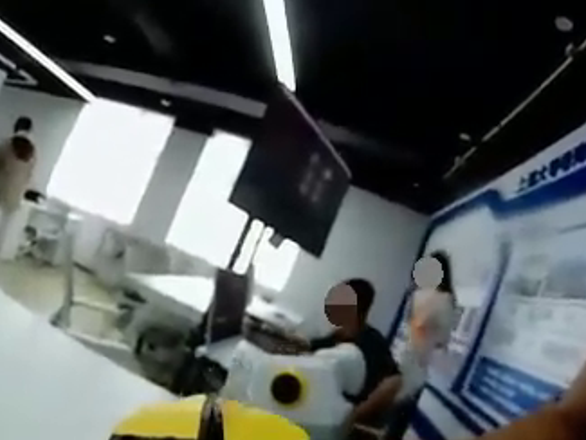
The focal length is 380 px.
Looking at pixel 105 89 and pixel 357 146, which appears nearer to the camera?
pixel 357 146

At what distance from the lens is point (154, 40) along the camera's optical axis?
3.32 m

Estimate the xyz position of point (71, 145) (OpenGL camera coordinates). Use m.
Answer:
(-3.128, 1.102, -4.733)

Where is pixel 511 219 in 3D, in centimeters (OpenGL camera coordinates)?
(166.2, 1.0, -254.4)

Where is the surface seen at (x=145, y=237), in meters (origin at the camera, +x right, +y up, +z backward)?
(-1.871, -0.222, -4.607)

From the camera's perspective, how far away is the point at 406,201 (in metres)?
5.05

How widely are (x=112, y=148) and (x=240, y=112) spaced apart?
1957mm

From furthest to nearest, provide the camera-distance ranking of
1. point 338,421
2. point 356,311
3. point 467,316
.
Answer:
point 467,316
point 356,311
point 338,421

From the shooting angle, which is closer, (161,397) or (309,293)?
(161,397)

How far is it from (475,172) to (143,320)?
319.3 cm

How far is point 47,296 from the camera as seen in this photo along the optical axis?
10.090 ft

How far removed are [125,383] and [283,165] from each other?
28.09 inches

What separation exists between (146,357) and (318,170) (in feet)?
6.16

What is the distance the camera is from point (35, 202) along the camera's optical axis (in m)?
3.72

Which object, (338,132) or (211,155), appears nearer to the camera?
(338,132)

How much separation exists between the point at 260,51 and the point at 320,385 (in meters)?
3.37

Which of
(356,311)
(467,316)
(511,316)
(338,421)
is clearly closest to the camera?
(338,421)

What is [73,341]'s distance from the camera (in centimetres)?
87.9

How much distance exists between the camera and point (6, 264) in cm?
330.4

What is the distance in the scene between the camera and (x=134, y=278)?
2295 mm

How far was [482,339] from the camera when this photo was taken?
2229 mm

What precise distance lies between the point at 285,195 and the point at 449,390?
201.9 centimetres

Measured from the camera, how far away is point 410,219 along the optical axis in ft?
16.47
